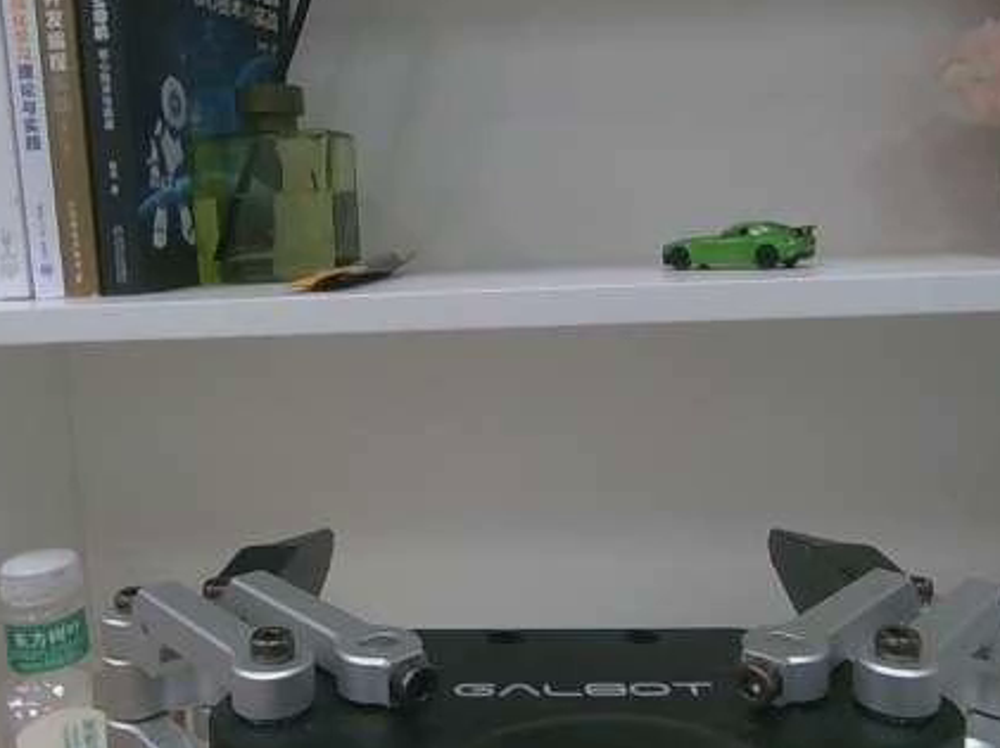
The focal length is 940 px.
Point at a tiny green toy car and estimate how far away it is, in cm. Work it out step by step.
Position in the image: (751, 243)
Edge pixels: (665, 246), (813, 243)
Size in pixels = sqrt((813 - 665)^2 + (246 - 243)^2) = 148 px
Physical size: about 7.6 cm
Distance from the camera = focal length * physical size / size in pixels = 940 * 7.6 / 148 = 48.3 cm
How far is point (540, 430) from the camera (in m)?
0.679
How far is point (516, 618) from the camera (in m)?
0.702
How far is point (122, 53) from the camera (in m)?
0.486
